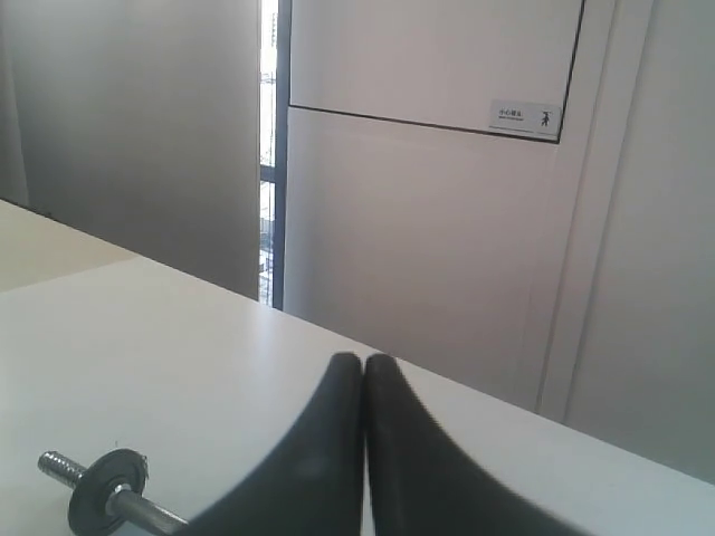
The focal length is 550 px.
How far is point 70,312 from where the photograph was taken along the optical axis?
3.490ft

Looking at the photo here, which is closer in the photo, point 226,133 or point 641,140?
point 641,140

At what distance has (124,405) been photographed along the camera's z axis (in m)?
0.80

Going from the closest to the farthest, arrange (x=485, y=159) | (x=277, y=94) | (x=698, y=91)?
1. (x=698, y=91)
2. (x=485, y=159)
3. (x=277, y=94)

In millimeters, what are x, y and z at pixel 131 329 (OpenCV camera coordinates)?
(-411, 162, 1015)

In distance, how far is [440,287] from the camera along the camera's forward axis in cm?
131.9

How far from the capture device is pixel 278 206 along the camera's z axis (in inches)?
60.86

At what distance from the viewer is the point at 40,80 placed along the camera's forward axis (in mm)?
2018

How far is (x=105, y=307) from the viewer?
1094 millimetres

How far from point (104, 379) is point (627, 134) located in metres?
0.98

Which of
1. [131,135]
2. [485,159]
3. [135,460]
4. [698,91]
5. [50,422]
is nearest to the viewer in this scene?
[135,460]

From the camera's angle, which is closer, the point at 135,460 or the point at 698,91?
the point at 135,460

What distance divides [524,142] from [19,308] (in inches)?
40.97

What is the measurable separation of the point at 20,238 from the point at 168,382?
2.727ft

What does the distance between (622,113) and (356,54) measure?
60.2 centimetres

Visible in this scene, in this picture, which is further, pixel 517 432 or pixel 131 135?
pixel 131 135

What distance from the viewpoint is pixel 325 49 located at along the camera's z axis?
52.99 inches

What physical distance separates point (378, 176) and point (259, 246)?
17.11 inches

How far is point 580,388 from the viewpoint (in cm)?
117.6

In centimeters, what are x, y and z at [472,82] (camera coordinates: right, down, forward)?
(24.2, -33.3, 115.4)

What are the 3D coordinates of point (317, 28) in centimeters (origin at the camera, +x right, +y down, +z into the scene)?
(-9.3, -51.9, 134.7)

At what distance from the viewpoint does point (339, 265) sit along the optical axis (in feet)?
4.86

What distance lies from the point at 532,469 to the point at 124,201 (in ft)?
5.28
